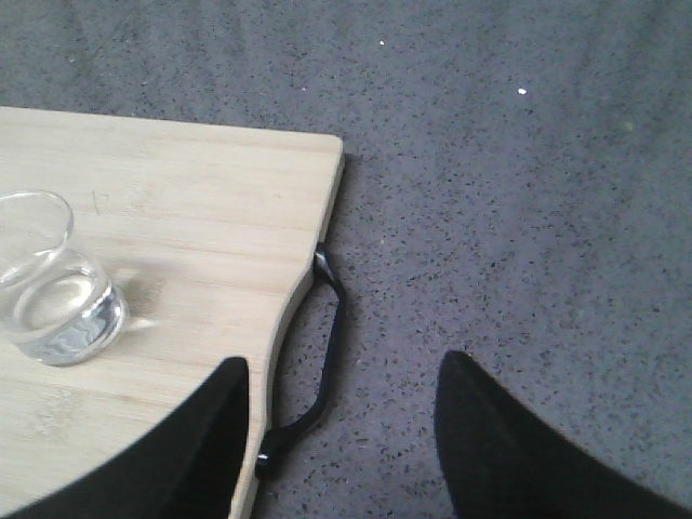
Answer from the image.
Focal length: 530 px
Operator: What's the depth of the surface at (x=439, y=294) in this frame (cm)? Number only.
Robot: 26.4
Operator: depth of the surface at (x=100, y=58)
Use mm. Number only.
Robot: 418
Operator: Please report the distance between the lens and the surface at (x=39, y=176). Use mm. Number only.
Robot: 305
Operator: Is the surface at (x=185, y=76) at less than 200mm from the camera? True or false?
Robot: false
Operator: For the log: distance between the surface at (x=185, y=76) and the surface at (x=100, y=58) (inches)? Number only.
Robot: 3.1
